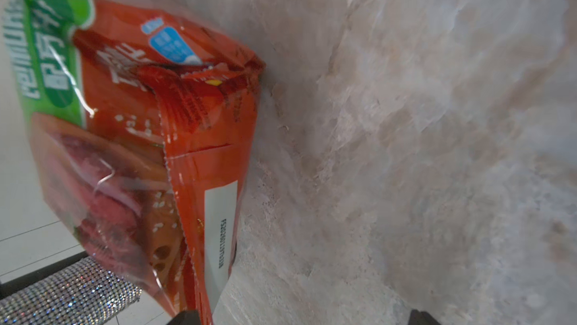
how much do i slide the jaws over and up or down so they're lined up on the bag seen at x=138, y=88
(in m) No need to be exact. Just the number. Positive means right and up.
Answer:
(-0.05, 0.07)
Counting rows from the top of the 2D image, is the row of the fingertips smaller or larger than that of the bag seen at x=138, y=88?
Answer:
larger
